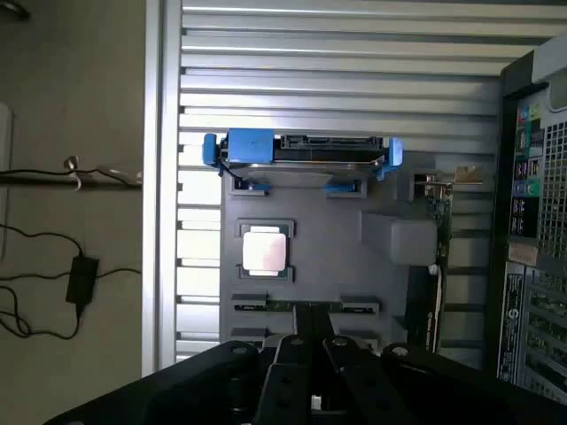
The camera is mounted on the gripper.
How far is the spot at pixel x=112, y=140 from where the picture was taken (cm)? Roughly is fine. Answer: 126 cm
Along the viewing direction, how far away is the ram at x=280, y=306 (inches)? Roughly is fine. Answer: 14 in
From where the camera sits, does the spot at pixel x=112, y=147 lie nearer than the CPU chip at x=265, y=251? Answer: No
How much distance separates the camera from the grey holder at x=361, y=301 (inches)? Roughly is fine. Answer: 13 in
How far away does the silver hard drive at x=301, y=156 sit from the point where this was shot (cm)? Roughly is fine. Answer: 21 cm
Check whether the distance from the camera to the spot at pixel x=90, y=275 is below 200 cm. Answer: Yes
